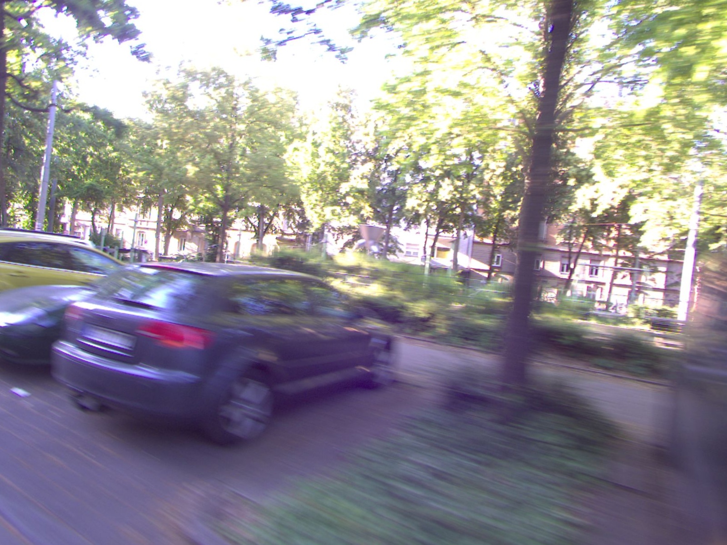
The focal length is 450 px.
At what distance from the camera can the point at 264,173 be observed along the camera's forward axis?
17.3 meters

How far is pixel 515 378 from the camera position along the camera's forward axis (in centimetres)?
419

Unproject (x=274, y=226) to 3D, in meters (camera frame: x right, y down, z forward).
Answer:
(-9.59, -4.74, 48.44)

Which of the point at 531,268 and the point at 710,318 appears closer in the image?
the point at 710,318

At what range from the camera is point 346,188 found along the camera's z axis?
116 ft

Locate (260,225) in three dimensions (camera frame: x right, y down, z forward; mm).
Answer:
(-10960, -4739, 47627)

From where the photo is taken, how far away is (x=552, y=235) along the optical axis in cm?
427

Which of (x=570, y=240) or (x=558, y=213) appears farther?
(x=570, y=240)

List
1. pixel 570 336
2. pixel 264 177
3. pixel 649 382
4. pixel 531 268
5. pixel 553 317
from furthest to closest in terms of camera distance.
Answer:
pixel 264 177 > pixel 553 317 > pixel 570 336 > pixel 649 382 > pixel 531 268

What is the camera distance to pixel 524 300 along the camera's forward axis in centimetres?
420

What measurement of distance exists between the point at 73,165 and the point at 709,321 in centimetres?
4021

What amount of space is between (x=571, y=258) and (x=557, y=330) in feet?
143

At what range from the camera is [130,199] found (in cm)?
5066

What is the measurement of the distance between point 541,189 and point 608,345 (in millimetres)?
5707

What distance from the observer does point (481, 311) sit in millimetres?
10582

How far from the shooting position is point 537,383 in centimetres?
422

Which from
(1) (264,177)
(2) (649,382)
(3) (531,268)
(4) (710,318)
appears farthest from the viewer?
(1) (264,177)

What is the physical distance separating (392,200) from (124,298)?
1389 inches

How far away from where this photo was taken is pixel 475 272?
50485mm

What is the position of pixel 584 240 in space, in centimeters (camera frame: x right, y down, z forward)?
(1957, -276, 4015)

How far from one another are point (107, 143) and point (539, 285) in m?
39.6

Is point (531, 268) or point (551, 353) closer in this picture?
point (531, 268)

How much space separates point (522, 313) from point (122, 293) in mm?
3493
